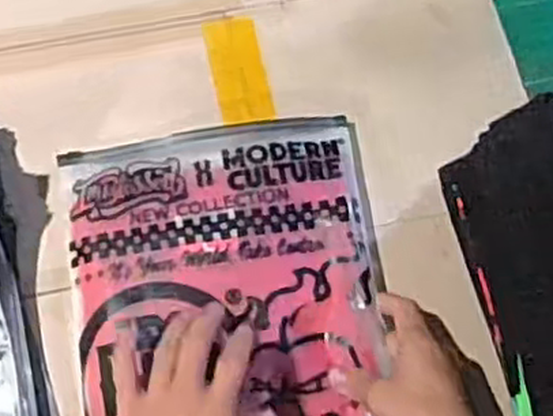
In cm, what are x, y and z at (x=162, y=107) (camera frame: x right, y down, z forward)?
(-10.1, -8.9, 74.4)

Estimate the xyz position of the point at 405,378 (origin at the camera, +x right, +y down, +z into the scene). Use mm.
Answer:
(89, 118, 585)

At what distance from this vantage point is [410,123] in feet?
2.501

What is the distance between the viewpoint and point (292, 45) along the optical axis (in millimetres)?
770

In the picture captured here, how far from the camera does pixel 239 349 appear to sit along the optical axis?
0.589m

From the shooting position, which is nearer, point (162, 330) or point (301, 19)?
point (162, 330)

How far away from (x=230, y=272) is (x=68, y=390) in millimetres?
154

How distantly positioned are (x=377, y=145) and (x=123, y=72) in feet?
0.790

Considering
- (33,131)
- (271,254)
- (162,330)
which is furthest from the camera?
(33,131)

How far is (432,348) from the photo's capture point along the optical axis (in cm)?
59.5

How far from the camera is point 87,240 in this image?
0.667 meters

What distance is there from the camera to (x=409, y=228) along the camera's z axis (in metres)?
0.705

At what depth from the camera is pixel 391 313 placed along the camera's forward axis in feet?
2.087

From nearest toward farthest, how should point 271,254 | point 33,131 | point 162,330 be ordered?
point 162,330
point 271,254
point 33,131

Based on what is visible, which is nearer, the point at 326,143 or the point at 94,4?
the point at 326,143

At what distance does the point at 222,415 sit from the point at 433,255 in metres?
0.243

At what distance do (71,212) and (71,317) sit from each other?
87mm

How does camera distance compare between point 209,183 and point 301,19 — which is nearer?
point 209,183

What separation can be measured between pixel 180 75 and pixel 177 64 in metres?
0.013

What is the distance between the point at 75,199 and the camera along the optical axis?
0.684m

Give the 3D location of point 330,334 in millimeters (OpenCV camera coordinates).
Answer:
(41, 97, 648)

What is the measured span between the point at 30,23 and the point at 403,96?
13.93 inches

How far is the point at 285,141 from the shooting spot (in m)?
0.702
